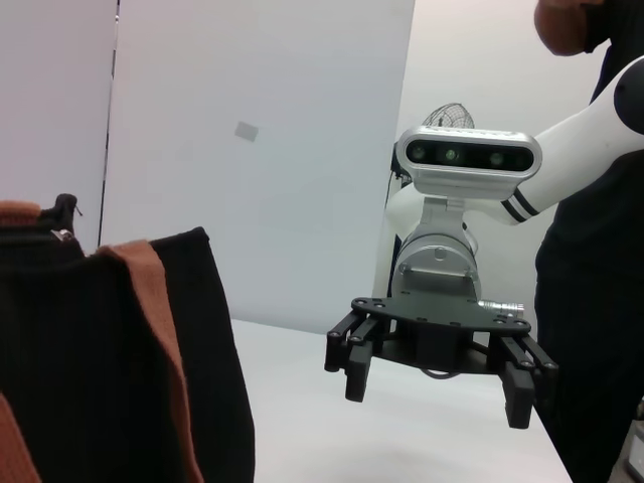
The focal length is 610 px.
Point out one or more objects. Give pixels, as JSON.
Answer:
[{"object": "person", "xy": [594, 262]}]

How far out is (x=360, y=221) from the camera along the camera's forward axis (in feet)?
2.741

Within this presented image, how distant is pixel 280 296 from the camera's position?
0.862m

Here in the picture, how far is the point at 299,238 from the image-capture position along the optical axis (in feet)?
2.781

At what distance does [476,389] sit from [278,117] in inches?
16.90

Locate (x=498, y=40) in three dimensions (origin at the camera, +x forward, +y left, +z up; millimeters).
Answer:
(1736, -514, 572)

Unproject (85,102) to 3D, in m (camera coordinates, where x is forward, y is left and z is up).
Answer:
(0.796, 0.296, 0.183)

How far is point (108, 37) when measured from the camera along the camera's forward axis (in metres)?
0.824

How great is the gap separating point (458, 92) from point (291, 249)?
1.114 m

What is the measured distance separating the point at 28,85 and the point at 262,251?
350 mm

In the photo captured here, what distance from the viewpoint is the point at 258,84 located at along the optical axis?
822 mm

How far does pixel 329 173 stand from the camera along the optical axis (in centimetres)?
82.9

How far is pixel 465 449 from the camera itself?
56.4 cm

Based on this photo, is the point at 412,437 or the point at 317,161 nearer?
the point at 412,437

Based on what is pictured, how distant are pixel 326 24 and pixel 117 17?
0.936 feet

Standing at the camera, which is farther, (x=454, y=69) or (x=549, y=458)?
(x=454, y=69)

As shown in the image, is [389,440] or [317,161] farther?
[317,161]

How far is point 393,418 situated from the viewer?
23.90 inches
